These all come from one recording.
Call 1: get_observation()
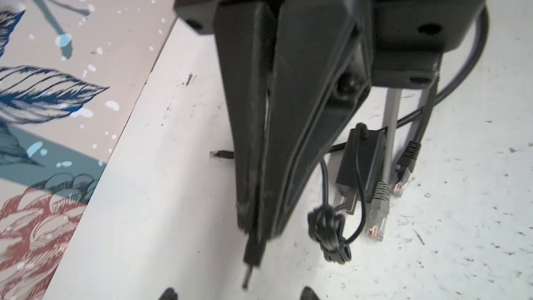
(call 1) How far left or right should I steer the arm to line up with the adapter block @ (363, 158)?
right 11.0 cm
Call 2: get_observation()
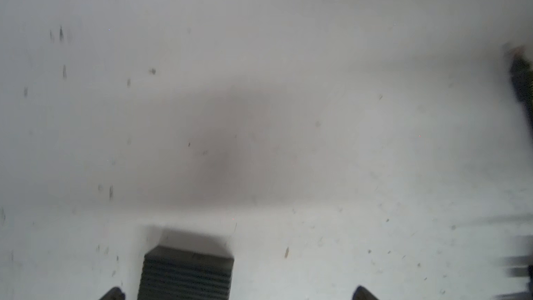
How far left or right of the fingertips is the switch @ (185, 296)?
left 3.4 cm
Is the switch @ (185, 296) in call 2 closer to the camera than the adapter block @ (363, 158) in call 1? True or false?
true
